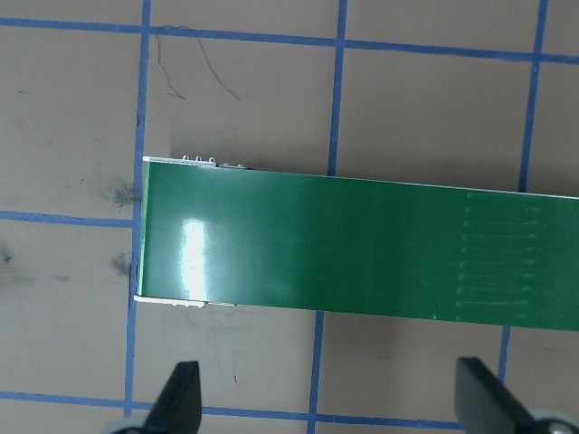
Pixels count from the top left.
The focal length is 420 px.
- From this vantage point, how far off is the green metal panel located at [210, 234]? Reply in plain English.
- The range from the camera to the green metal panel located at [210, 234] is 463 millimetres.
